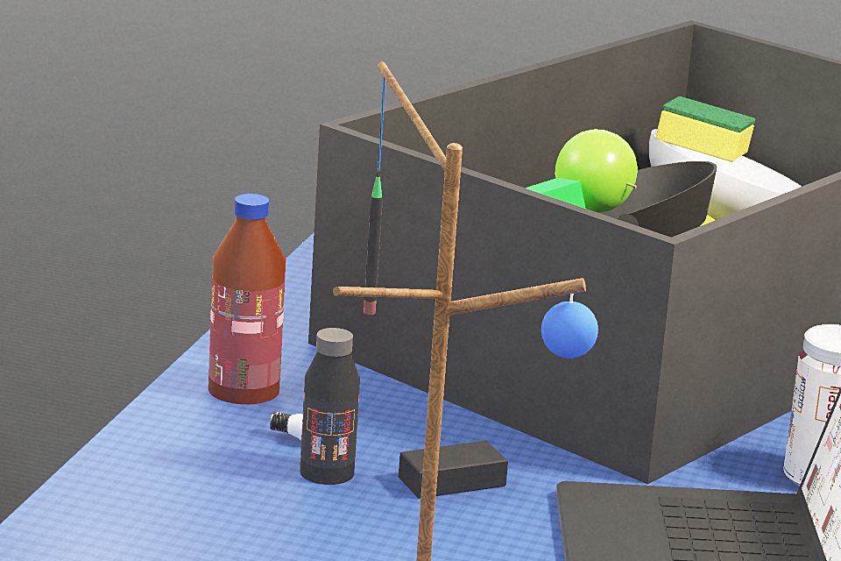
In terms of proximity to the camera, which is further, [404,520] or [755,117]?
[755,117]

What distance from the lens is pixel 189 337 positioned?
4.023m

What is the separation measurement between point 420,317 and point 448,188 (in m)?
0.542

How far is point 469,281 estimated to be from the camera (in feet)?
7.001

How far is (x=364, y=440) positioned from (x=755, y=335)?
1.176 ft

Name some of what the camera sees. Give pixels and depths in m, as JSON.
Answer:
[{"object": "bottle", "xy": [330, 410], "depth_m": 1.988}, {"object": "pen", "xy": [373, 244], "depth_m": 1.804}]

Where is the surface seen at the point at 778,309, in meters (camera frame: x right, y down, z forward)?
(0.320, 0.026, 2.143)

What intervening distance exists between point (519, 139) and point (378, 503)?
1.885 ft

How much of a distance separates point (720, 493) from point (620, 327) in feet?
0.534

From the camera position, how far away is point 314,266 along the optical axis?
2260mm

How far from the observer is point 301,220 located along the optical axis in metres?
4.588

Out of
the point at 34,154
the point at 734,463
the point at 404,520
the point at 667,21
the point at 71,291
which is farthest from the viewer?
the point at 667,21

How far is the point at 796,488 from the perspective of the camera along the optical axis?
81.35 inches

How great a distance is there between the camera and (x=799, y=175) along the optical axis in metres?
2.584

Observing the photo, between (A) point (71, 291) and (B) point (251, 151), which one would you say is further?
(B) point (251, 151)

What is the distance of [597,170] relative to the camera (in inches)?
87.48

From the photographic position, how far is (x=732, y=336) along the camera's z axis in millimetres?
2093

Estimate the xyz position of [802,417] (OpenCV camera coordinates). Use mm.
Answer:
(325, 117, 2044)
